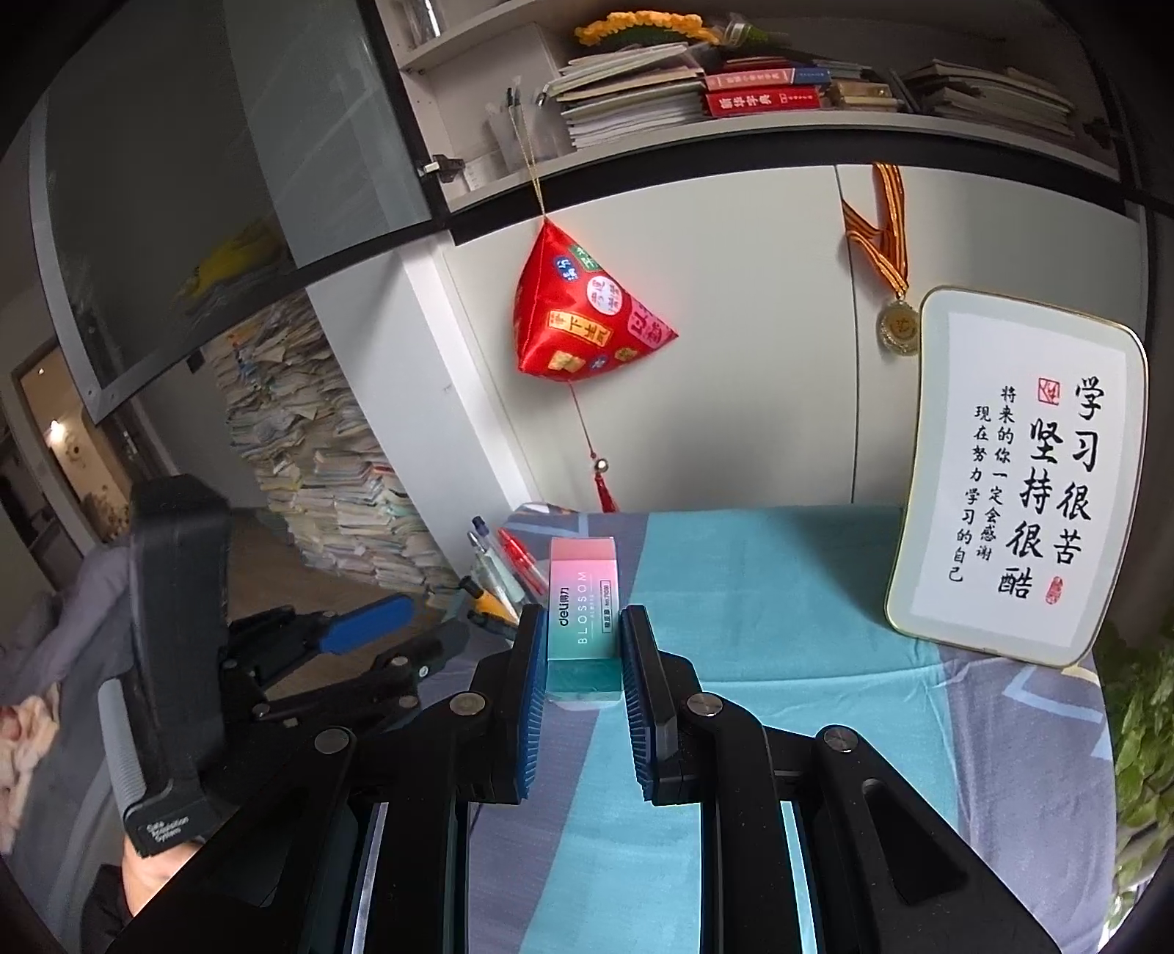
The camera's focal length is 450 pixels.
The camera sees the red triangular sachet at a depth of 433mm.
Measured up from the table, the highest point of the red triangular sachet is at 257mm.
